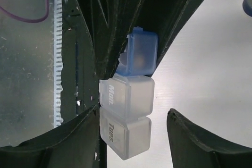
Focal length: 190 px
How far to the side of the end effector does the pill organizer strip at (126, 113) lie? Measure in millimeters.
3 mm left
